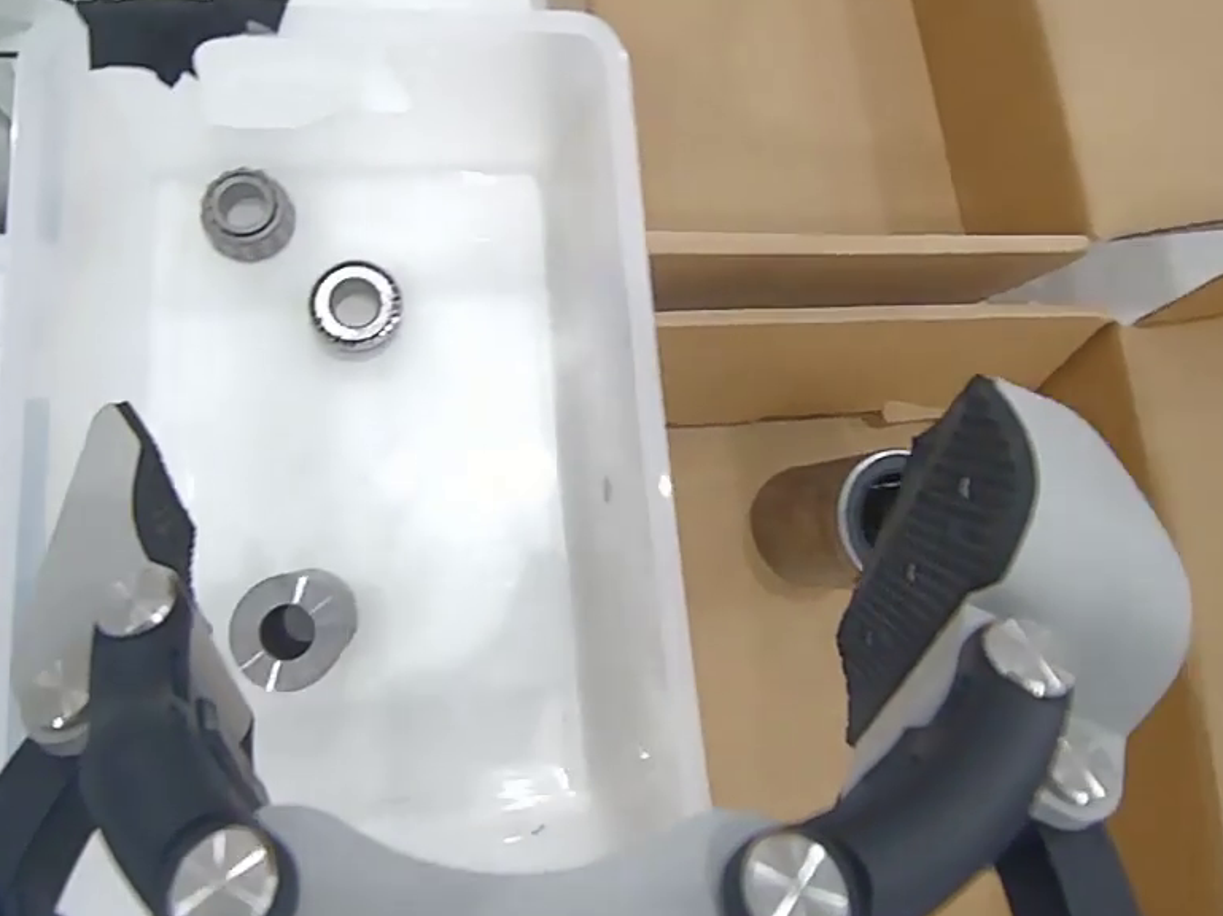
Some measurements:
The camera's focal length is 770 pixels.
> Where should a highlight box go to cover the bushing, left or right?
left
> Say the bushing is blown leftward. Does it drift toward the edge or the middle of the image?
the edge
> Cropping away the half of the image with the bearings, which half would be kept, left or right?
right
